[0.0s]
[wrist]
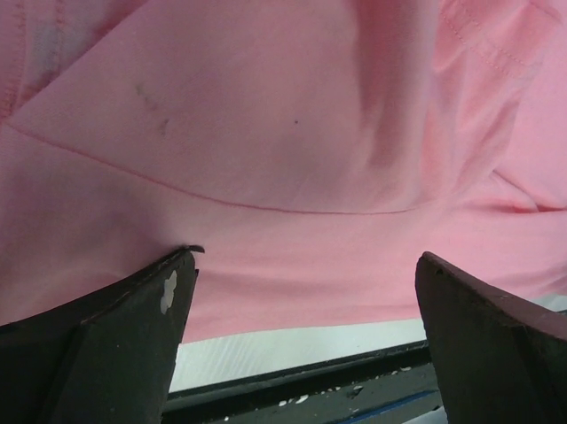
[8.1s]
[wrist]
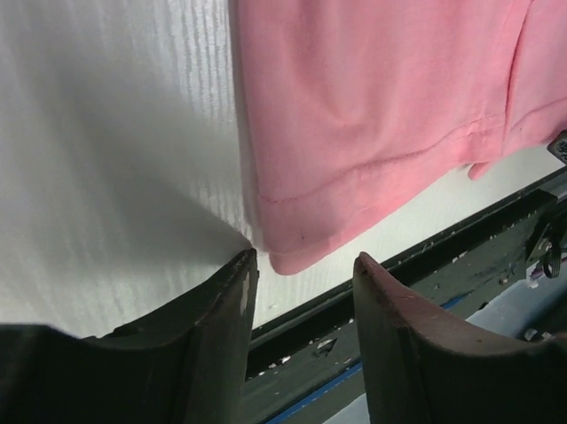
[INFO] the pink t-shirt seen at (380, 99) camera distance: 139 mm
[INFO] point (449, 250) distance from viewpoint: 276 mm
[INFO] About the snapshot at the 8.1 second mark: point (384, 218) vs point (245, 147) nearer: point (245, 147)
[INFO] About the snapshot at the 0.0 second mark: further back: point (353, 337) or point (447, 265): point (353, 337)
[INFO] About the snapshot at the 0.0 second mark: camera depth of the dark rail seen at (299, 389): 282 mm
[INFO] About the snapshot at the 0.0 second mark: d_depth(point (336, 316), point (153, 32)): 129 mm
